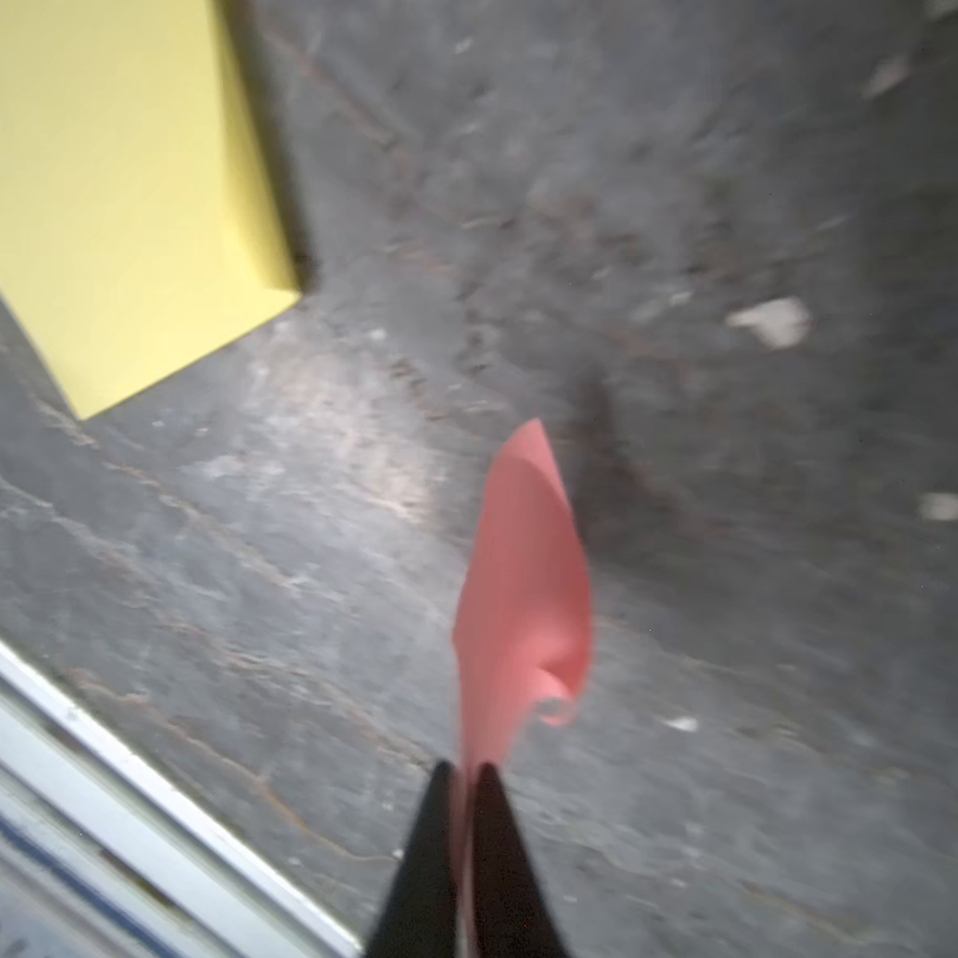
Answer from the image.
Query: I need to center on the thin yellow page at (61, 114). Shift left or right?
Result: Left
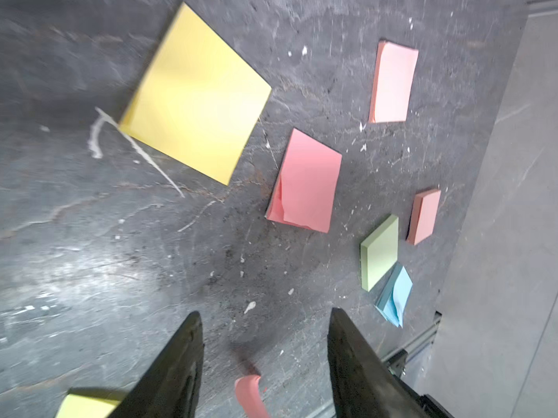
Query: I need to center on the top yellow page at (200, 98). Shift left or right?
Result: Left
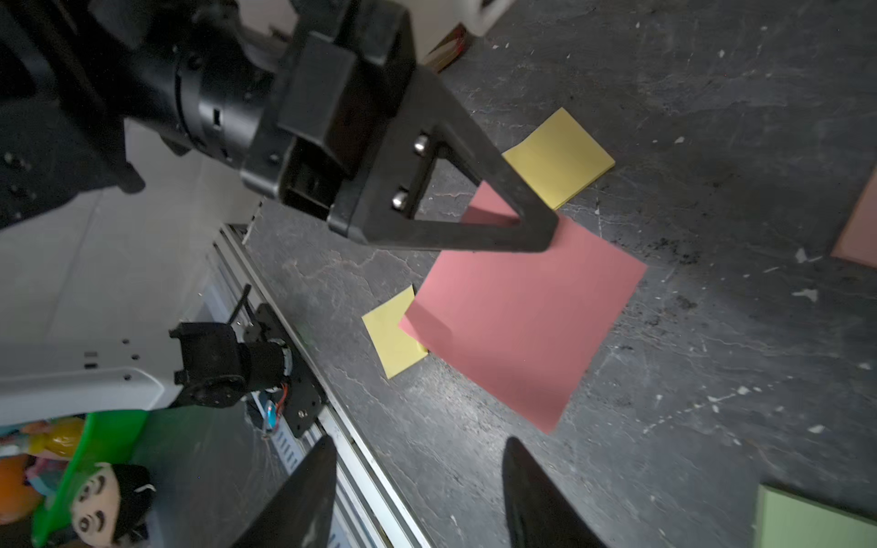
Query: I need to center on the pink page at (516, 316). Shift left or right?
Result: Right
